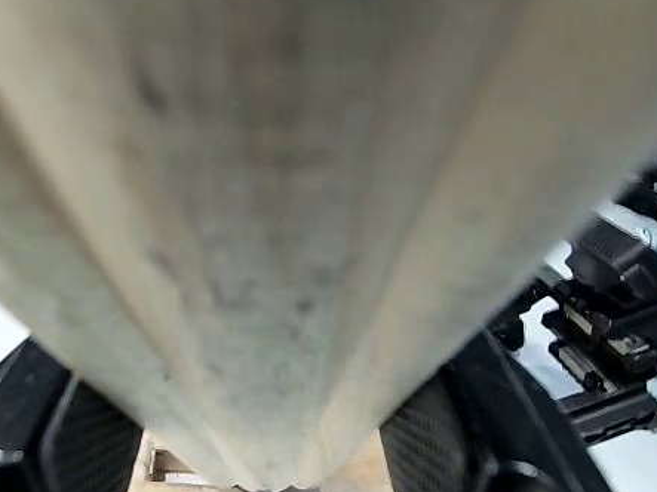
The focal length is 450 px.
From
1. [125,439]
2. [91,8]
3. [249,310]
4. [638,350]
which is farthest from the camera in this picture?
[638,350]

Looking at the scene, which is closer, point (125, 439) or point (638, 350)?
point (125, 439)

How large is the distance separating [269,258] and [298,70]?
18 mm

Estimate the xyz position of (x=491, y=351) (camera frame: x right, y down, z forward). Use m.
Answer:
(0.023, 0.015, 0.067)

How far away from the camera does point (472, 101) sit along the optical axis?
0.122ft

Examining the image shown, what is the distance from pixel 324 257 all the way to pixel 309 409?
3.1 centimetres

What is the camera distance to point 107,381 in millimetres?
60

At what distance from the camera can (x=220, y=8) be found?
2.9cm

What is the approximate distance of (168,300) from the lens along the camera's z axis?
48 mm

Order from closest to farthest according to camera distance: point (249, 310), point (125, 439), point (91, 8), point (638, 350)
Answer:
point (91, 8), point (249, 310), point (125, 439), point (638, 350)

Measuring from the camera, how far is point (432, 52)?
34 mm

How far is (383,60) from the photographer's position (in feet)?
0.110

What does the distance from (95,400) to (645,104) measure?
7.1 cm

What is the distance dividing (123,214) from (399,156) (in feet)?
0.083

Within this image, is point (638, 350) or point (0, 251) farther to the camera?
point (638, 350)

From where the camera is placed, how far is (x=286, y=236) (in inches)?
1.66

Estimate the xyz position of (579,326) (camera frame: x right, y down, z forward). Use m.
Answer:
(0.134, 0.044, 0.261)

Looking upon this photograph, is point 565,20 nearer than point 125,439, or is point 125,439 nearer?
point 565,20

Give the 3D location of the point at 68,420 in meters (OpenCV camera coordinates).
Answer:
(-0.034, 0.023, 0.056)

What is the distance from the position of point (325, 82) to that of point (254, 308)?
26 mm

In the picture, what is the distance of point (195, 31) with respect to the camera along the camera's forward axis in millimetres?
30

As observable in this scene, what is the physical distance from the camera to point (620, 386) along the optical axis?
24.0 cm
